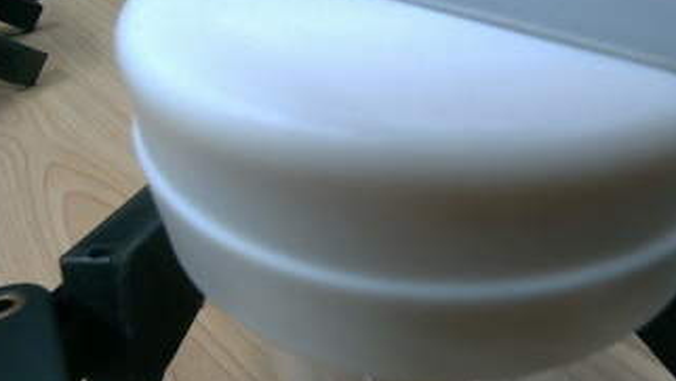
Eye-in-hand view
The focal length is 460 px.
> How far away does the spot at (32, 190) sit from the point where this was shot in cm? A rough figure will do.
21 cm.
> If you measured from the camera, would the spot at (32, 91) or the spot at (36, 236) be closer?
The spot at (36, 236).
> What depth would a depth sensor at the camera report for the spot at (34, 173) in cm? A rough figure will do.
22 cm.
